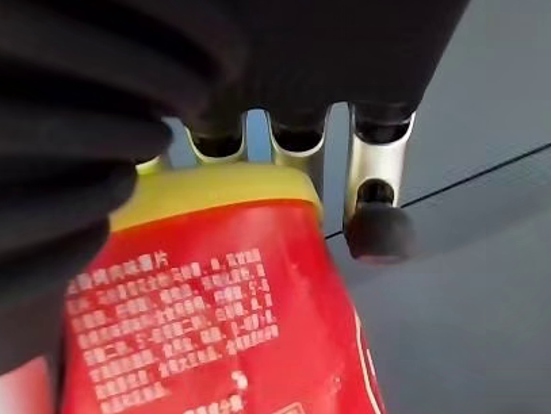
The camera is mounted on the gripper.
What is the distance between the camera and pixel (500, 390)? approx. 260 millimetres
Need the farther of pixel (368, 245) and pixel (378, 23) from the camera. pixel (368, 245)
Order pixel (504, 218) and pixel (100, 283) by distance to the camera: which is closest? pixel (100, 283)
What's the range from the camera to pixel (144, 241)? approx. 87 millimetres
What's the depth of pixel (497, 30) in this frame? approx. 288 millimetres
